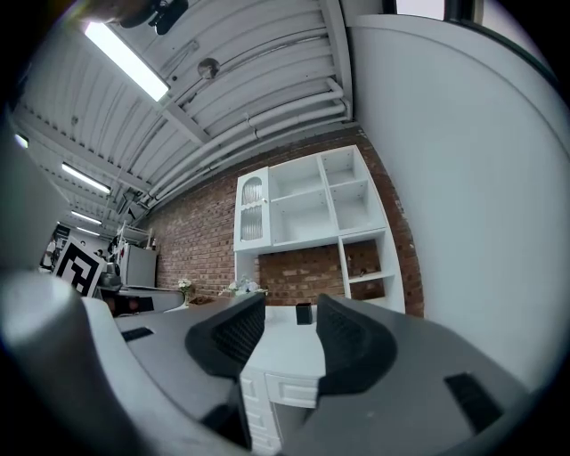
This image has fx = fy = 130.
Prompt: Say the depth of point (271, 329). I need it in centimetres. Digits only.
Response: 74.2

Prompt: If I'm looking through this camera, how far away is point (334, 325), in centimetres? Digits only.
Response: 7.4

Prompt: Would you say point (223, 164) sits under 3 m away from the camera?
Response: yes

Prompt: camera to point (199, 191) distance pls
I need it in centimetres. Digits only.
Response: 182.9

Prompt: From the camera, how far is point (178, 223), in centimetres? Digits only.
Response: 181.0

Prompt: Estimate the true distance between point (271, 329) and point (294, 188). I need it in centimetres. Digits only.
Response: 109.9

